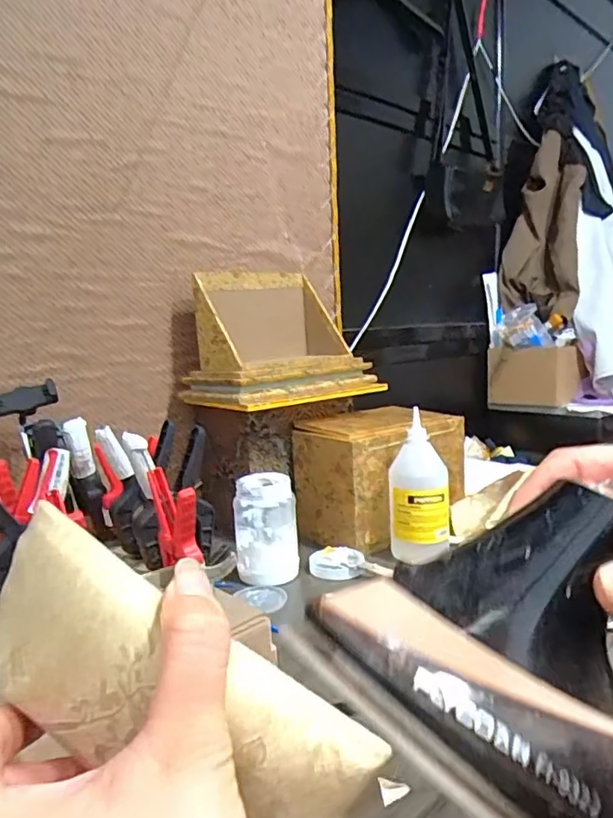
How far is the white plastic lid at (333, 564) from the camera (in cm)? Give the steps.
Opposite edges: (308, 559), (365, 561)
True size ≈ 7.3 cm
Size in the image = √((365 - 308)² + (561 - 559)²) = 57 px
Focal length ≈ 570 px
Distance = focal length · true size / size in the image = 570 · 7.3 / 57 = 73.0 cm
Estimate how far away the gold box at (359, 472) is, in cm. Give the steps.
Opposite edges: (293, 478), (464, 478)
True size ≈ 26.4 cm
Size in the image = 464 - 293 = 171 px
Distance = focal length · true size / size in the image = 570 · 26.4 / 171 = 88.0 cm
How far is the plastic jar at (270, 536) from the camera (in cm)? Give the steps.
Opposite edges: (262, 472), (270, 586)
True size ≈ 14.6 cm
Size in the image = √((270 - 262)² + (586 - 472)²) = 114 px
Distance = focal length · true size / size in the image = 570 · 14.6 / 114 = 73.0 cm
